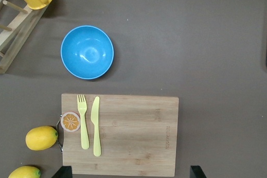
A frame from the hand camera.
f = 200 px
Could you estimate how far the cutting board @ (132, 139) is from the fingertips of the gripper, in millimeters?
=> approx. 414 millimeters
